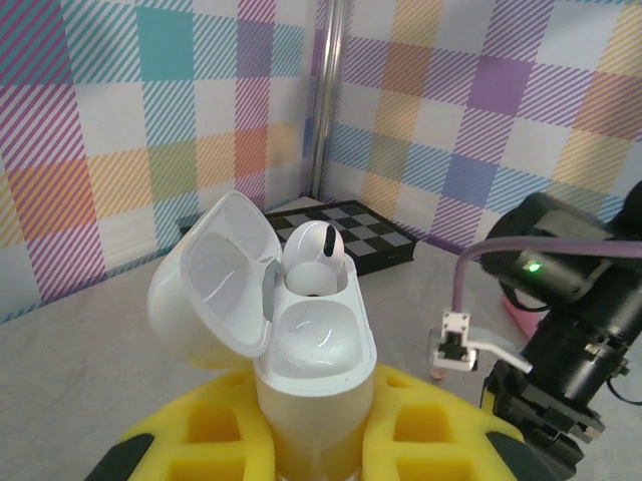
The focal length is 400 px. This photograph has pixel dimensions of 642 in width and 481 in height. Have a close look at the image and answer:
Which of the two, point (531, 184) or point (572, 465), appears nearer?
point (572, 465)

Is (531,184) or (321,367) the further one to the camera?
(531,184)

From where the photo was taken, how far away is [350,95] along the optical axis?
844 mm

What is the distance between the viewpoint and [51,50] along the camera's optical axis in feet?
1.390

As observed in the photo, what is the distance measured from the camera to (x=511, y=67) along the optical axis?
0.664 meters

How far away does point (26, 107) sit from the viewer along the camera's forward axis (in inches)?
16.66

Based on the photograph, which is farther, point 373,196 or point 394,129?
point 373,196

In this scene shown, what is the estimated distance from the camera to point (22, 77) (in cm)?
41.2

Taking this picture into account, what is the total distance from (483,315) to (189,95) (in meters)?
0.548

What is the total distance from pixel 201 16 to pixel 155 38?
0.276 feet

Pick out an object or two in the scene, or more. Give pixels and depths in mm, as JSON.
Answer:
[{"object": "white charging case", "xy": [301, 371], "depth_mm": 62}]

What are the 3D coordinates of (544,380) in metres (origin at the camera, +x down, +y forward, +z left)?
(0.105, 0.296, -0.174)

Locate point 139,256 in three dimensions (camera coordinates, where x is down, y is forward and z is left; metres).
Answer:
(0.022, 0.614, 0.274)

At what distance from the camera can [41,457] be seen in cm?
32.8

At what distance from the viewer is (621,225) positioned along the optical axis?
299 millimetres

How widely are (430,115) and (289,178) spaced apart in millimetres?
326

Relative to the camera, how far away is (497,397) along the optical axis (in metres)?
0.311

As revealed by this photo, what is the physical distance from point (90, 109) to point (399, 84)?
1.825 feet
